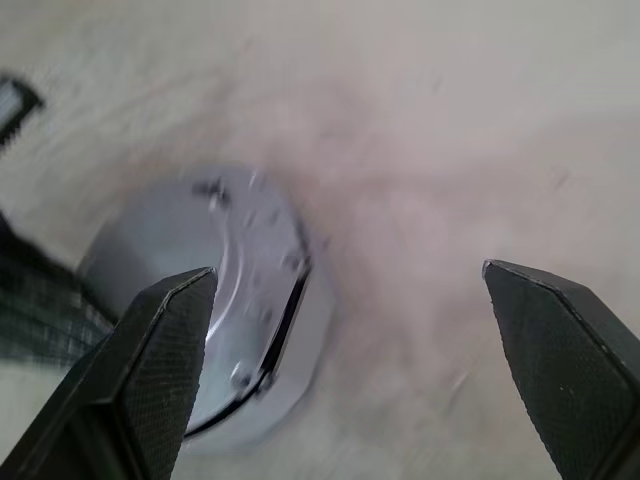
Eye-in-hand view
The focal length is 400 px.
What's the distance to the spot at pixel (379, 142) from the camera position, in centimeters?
It's roughly 17.4 cm from the lens.
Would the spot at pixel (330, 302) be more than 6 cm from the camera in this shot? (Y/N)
Y
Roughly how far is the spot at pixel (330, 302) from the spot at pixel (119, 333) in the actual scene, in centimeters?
I'd say 9.0 cm.
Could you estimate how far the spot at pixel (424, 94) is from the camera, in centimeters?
17.6 cm from the camera.
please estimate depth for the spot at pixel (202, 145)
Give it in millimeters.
Roughly 221 mm.
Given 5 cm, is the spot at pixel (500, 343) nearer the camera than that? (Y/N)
N
